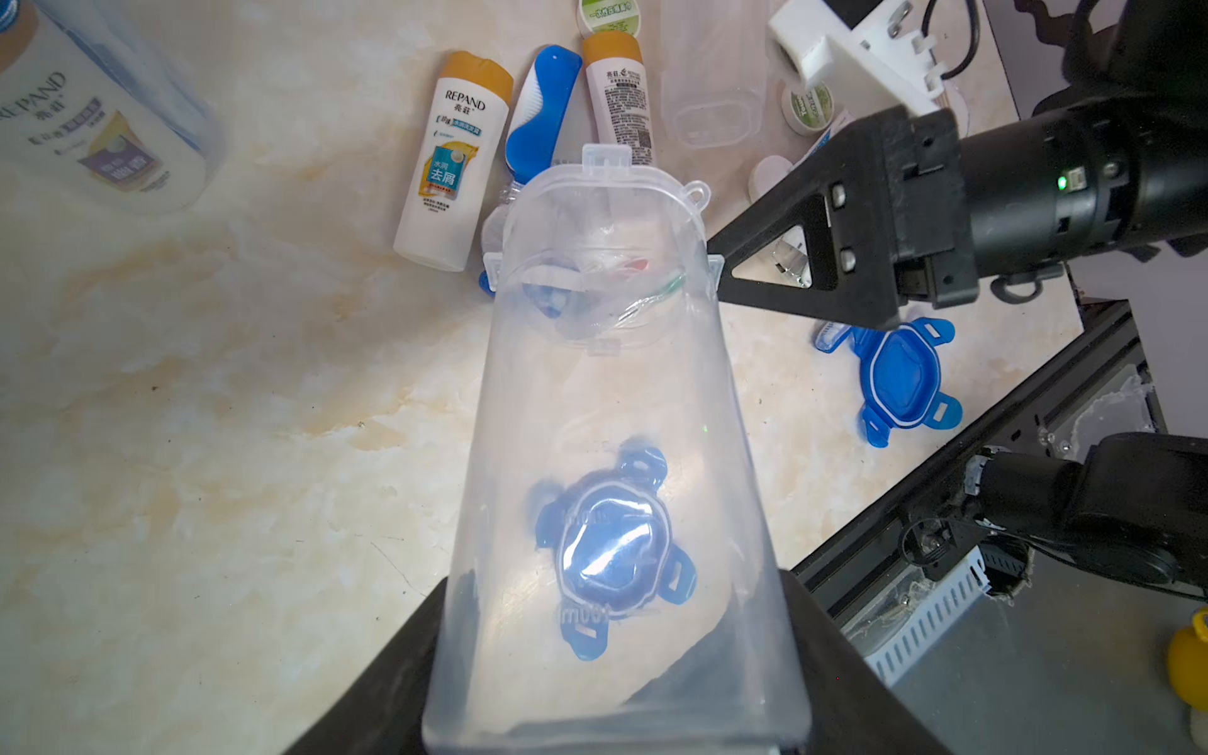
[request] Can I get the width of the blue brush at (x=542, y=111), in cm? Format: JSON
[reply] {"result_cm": 3.0}
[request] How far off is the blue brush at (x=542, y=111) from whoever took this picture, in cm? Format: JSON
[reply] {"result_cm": 27.2}
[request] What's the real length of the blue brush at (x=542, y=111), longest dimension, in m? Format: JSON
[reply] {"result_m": 0.095}
